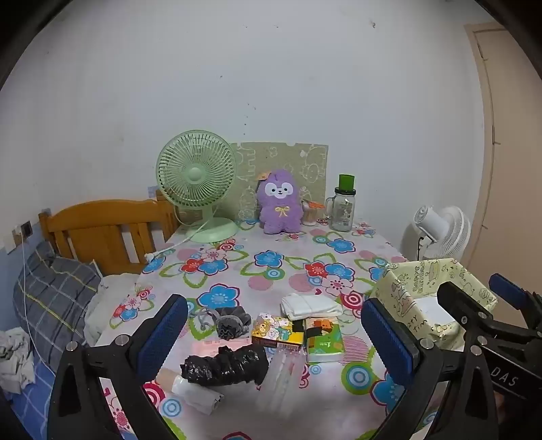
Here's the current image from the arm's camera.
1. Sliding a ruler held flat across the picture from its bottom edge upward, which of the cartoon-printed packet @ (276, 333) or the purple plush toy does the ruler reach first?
The cartoon-printed packet
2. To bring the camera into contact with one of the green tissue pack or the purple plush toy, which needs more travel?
The purple plush toy
